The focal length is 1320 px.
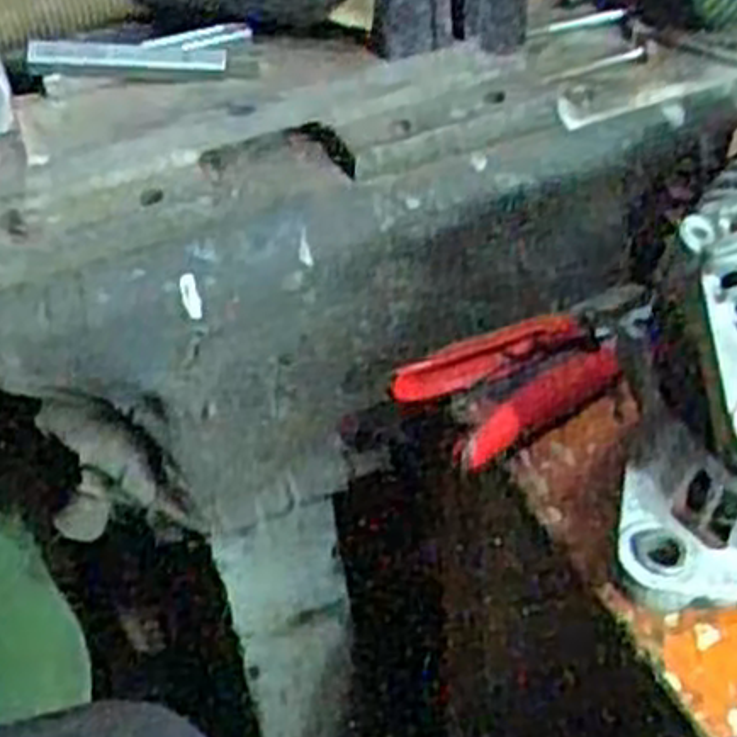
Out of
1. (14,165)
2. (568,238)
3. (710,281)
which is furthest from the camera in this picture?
(568,238)

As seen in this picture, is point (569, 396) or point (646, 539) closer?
point (646, 539)

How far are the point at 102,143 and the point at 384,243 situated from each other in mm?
123

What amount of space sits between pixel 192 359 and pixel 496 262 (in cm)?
13.8

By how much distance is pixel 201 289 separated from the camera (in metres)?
0.530

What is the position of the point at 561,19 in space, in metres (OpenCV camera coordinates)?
(0.095, -0.172, 0.642)

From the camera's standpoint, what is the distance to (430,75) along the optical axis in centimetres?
56.1

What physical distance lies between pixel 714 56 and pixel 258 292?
24.2 centimetres

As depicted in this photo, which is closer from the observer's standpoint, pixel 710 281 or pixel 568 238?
pixel 710 281

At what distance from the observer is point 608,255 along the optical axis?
1.879ft

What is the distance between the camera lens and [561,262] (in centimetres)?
57.2

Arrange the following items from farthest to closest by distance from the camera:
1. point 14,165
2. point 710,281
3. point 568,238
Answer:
point 568,238 → point 14,165 → point 710,281

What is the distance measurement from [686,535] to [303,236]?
0.202 m

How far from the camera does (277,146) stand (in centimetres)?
55.2

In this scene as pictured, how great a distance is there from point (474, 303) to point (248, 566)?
17.5 centimetres

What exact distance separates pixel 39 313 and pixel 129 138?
0.081 m

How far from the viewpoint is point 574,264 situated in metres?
0.573

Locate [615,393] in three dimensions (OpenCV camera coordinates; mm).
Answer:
(103, 10, 554)

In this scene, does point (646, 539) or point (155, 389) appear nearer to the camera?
point (646, 539)

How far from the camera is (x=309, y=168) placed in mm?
554

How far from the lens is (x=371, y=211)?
55.1 centimetres

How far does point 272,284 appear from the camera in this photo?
1.769 feet

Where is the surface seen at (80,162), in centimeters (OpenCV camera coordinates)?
(-11.6, -8.3, 52.7)
